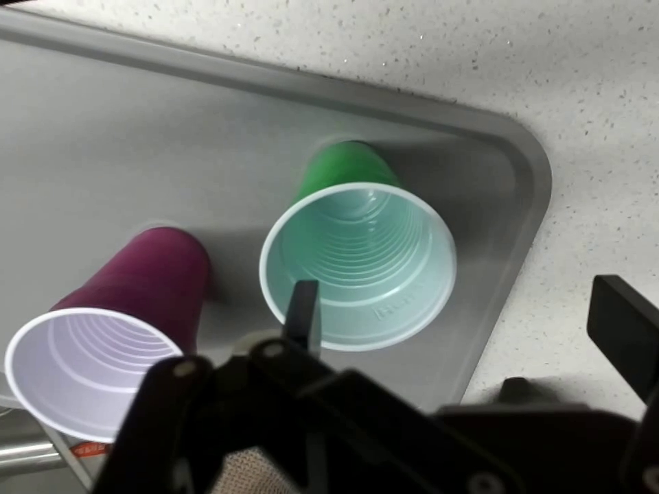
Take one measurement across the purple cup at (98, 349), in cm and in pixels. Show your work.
Actual span ≈ 13.7 cm
Edges: (37, 418), (196, 240)
Span in the image = √((196 - 37)² + (418 - 240)²) = 239 px
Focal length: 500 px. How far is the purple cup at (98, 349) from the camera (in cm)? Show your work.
Depth = focal length × actual span / span in the image = 500 × 13.7 / 239 = 28.7 cm
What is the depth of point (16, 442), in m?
0.62
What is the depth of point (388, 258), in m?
0.30
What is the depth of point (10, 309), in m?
0.38
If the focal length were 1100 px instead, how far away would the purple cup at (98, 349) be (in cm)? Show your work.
Depth = focal length × actual span / span in the image = 1100 × 13.7 / 239 = 63.1 cm
